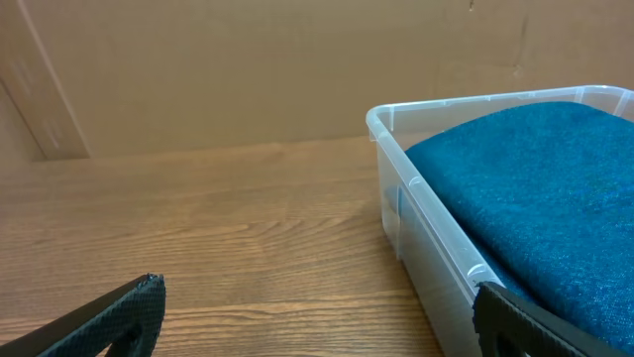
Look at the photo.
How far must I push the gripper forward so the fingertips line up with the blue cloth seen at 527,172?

5.5 inches.

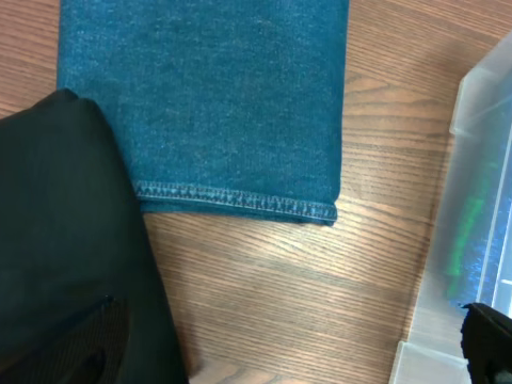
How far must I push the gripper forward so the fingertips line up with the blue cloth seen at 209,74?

7.9 inches.

